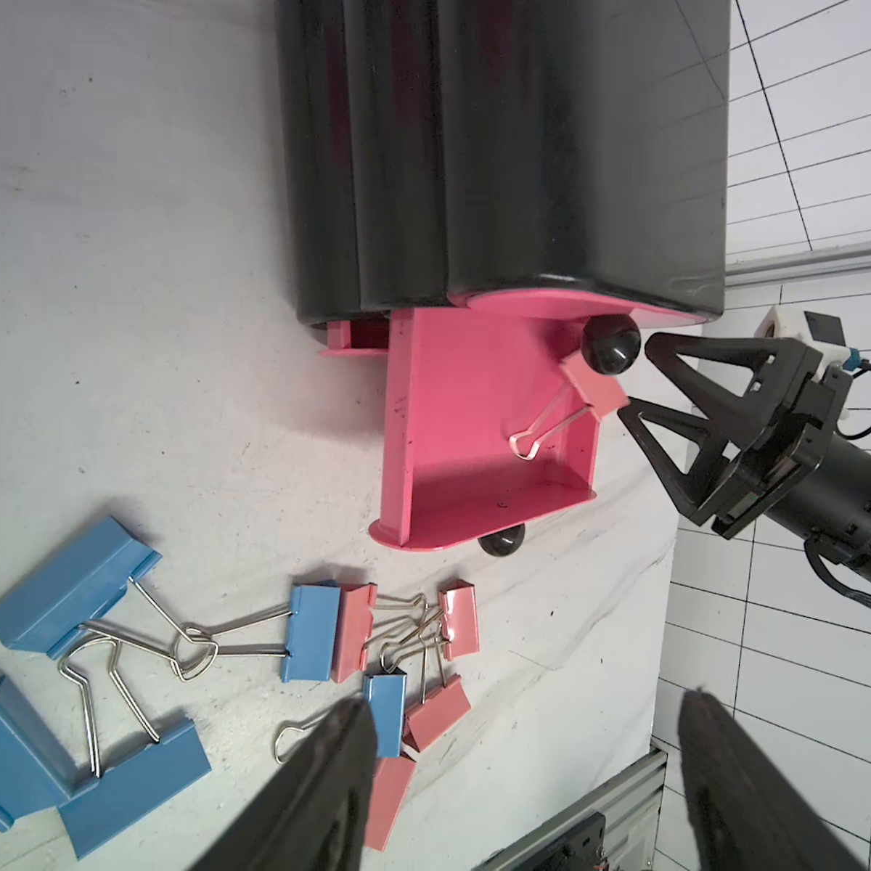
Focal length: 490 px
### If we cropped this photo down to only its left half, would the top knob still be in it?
No.

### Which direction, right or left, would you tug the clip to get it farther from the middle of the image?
Right.

